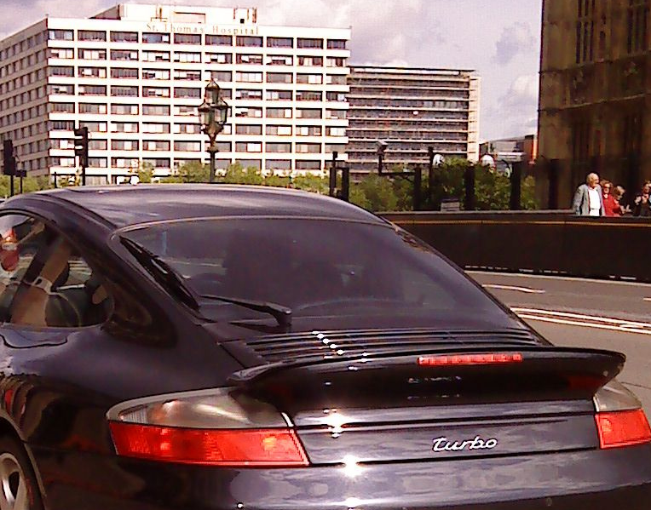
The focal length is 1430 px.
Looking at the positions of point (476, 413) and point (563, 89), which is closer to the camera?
point (476, 413)

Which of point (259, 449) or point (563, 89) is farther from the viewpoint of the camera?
point (563, 89)

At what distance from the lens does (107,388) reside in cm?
398

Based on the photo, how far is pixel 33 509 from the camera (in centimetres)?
418

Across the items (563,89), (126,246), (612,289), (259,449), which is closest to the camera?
(259,449)

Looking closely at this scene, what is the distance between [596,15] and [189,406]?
70759 millimetres

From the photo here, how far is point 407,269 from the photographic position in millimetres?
4882

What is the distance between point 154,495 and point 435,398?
2.61 ft

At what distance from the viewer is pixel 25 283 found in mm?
4873

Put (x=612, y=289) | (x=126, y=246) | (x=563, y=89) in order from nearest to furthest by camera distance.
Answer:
(x=126, y=246)
(x=612, y=289)
(x=563, y=89)

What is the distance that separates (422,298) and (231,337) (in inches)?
33.6

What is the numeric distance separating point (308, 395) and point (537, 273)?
2622cm

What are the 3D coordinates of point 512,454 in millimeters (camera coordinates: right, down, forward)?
(503, 538, 3932)

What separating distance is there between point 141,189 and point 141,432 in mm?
1715

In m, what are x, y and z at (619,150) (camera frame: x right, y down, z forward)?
(13.94, -4.99, 69.43)

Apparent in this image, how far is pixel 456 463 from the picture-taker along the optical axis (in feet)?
12.7

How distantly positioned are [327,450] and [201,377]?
1.32 feet

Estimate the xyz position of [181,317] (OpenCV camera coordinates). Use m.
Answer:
(-0.42, 0.18, 4.15)

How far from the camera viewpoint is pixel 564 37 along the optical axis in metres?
74.4

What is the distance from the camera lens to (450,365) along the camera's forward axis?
3.89 metres

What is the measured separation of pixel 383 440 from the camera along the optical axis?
380 cm

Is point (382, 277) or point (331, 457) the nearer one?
point (331, 457)

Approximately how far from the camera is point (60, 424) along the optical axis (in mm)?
4063
